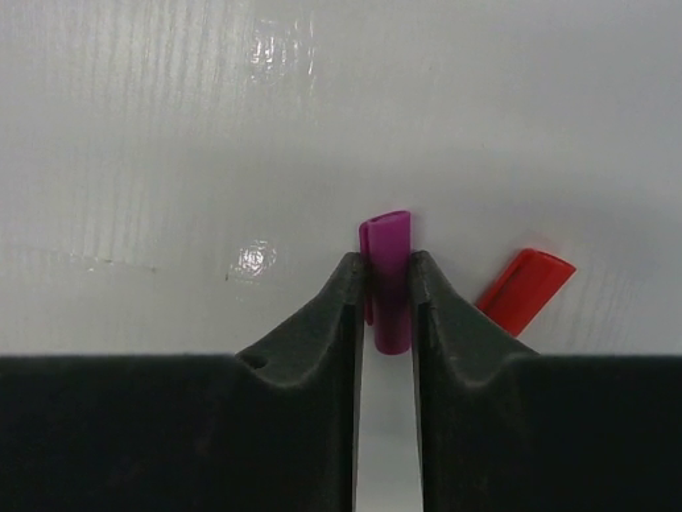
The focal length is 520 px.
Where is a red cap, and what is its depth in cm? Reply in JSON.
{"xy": [536, 273], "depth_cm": 14.4}
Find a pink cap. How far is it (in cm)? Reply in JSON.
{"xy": [384, 234], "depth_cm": 14.1}
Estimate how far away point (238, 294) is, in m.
0.15
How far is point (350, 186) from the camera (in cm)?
14.5
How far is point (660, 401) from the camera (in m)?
0.03
